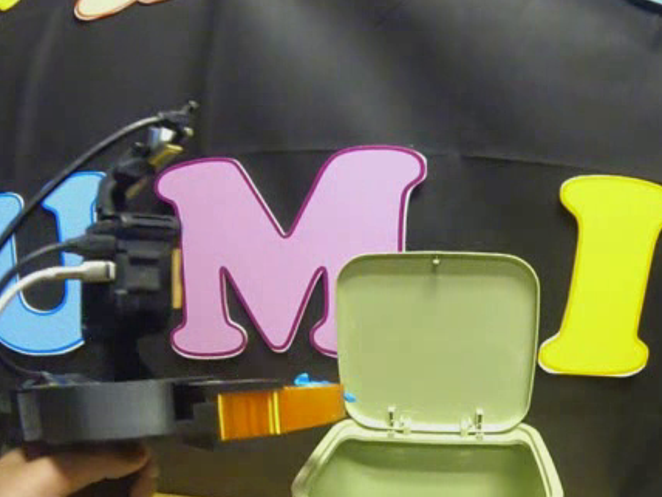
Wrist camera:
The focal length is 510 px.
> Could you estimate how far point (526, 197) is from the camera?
58.8 cm
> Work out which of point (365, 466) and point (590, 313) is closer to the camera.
point (365, 466)
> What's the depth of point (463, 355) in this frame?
46.1 cm
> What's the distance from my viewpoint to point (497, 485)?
46.3 cm
